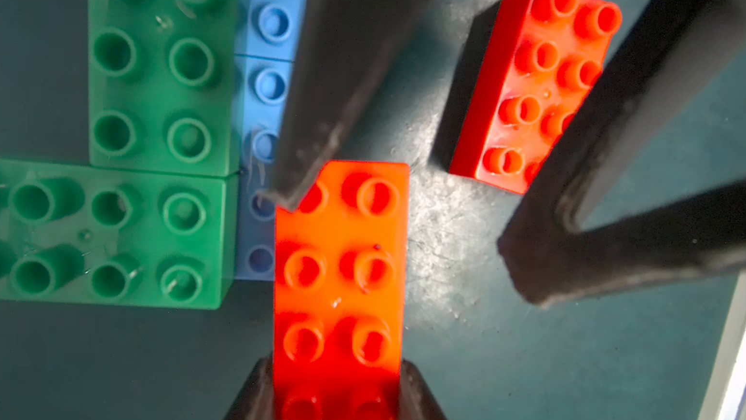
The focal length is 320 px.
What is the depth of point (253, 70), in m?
0.093
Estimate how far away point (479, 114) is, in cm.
11.5
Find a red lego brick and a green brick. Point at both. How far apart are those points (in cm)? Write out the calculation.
Red lego brick: pixel (555, 28), depth ≈ 10.6 cm
Green brick: pixel (60, 233), depth ≈ 7.6 cm
Gap across the image ≈ 14.9 cm
Depth gap = 10.6 − 7.6 = 3.0 cm
Straight-line distance = √(gap across the image² + depth gap²) = √(14.9² + 3.0²) = 15.2 cm
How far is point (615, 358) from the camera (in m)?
0.148
